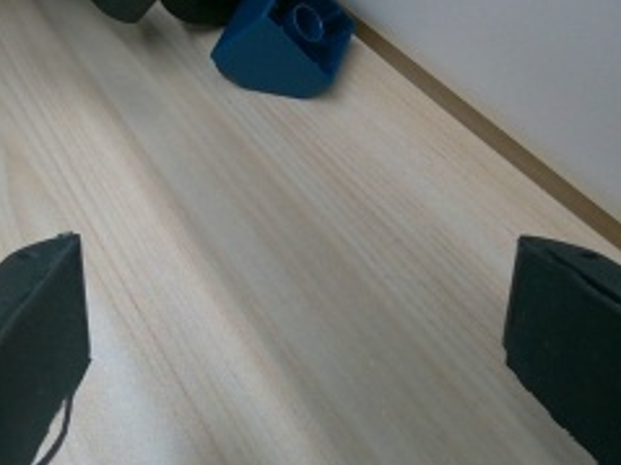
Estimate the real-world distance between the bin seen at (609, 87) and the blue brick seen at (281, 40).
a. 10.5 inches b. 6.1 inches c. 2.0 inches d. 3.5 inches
d. 3.5 inches

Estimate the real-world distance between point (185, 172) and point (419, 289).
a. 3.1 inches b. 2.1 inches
a. 3.1 inches

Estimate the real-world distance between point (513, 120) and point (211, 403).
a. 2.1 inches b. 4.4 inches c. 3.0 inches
b. 4.4 inches

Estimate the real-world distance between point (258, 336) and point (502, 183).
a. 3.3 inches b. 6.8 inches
a. 3.3 inches

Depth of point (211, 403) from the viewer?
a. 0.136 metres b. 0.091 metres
a. 0.136 metres

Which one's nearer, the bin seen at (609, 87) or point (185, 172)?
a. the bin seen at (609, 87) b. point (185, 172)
a. the bin seen at (609, 87)

